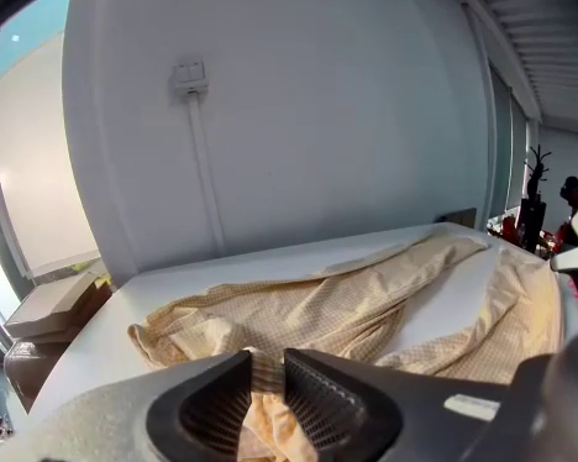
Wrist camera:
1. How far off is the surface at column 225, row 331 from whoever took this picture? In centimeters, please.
19.6
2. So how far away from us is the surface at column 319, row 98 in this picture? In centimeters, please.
52.8
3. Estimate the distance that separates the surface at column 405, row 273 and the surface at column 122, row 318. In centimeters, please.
57.5
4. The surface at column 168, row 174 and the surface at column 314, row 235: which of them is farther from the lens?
surface at column 314, row 235
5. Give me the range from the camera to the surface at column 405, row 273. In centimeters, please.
33.9
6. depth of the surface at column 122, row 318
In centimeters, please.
25.8
